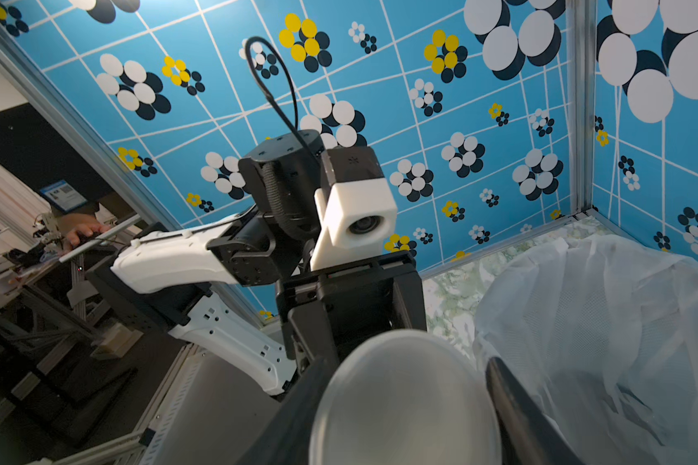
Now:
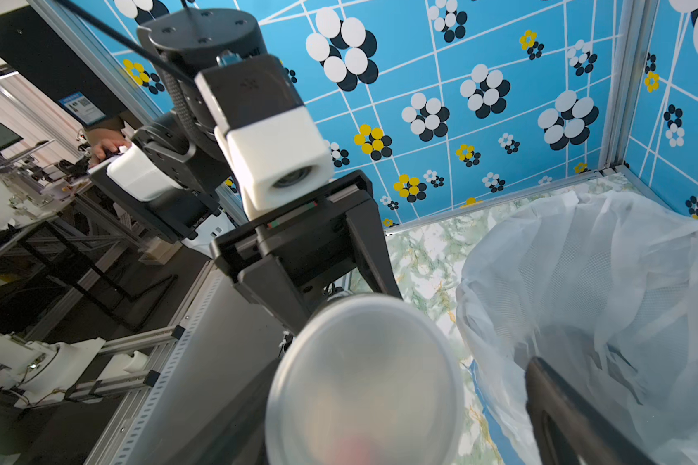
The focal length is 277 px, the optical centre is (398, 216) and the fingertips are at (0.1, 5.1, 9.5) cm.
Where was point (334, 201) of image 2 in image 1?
[384, 268]
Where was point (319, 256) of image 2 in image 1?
[353, 322]
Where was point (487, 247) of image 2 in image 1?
[495, 298]
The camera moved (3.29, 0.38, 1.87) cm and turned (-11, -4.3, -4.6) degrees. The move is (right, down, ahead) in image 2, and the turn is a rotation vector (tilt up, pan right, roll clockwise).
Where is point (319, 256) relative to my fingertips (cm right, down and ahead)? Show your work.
Match in image 1: (353, 322)
Lens distortion: small
Corrected for the turn = (353, 322) rotated by (11, 4.3, 4.6) degrees = (370, 261)
Disparity in x = 370 - 319 = 51 px
Pixels from centre = 370 - 398 = -28 px
Depth = (focal length × move right - pixels from centre × move ahead) / disparity = (277 × 3.29 - (-28) × 1.87) / 51 = (911.33 - (-52.36)) / 51 = 963.69 / 51 = 18.9 cm
Right of the camera = (x - centre x) × depth / focal length = (319 - 398) × 18.9 / 277 = -5.4 cm
Down from the camera = (y - centre y) × depth / focal length = (256 - 216) × 18.9 / 277 = 2.7 cm
Offset = (right, down, depth) - fingertips = (-5.4, 2.7, 18.9) - (0.1, 5.1, 9.5) = (-5.5, -2.4, 9.4) cm
Between the fingers? no
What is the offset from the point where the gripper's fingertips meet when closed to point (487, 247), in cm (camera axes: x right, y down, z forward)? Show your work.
Match in image 1: (495, 298)
Lens distortion: small
Corrected for the turn = (495, 298) rotated by (11, 4.3, 4.6) degrees = (510, 252)
Disparity in x = 510 - 487 = 23 px
Pixels from centre = 510 - 398 = 112 px
Depth = (focal length × move right - pixels from centre × move ahead) / disparity = (277 × 3.29 - 112 × 1.87) / 23 = (911.33 - 209.44) / 23 = 701.89 / 23 = 30.5 cm
Right of the camera ≈ 9.7 cm
Down from the camera ≈ 3.2 cm
Offset = (right, down, depth) - fingertips = (9.7, 3.2, 30.5) - (0.1, 5.1, 9.5) = (9.6, -1.9, 21.0) cm
Between the fingers? no
